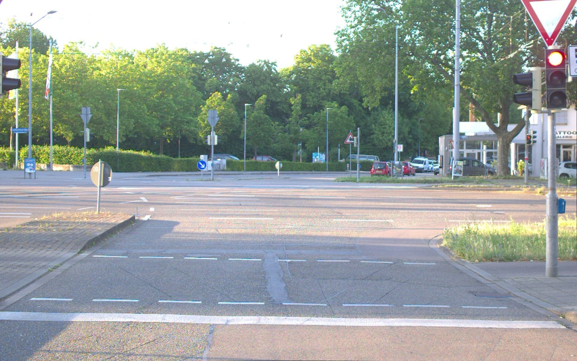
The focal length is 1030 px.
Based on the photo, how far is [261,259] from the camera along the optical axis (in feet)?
53.0

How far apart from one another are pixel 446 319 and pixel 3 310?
4566 millimetres

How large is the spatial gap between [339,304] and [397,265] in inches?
180

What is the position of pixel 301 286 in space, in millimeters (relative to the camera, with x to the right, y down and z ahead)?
(187, 1383, 13102)

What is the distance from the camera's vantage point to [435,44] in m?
63.2

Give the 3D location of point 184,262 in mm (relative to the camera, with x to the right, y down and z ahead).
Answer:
(-1527, 1260, 15352)

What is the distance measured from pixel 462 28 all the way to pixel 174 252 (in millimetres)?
51579

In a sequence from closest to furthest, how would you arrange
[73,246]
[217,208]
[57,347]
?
[57,347] < [73,246] < [217,208]

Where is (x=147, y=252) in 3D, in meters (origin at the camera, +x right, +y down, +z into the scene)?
(-2.25, 1.21, 16.57)

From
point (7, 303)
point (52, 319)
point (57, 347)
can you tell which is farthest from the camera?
point (7, 303)

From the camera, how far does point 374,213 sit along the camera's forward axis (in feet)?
90.4

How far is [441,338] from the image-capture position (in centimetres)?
932

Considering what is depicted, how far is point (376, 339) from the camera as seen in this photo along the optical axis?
9271 millimetres

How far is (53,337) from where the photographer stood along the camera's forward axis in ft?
29.8

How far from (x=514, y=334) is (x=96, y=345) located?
3.87m

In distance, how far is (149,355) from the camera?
8311 millimetres

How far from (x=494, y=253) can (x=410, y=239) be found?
393 centimetres

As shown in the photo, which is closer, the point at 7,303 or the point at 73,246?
the point at 7,303

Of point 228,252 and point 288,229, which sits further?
point 288,229

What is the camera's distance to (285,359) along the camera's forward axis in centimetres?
825

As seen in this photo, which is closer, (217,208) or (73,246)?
(73,246)

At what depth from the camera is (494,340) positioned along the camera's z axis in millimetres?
9286

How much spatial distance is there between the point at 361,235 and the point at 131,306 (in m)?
10.6
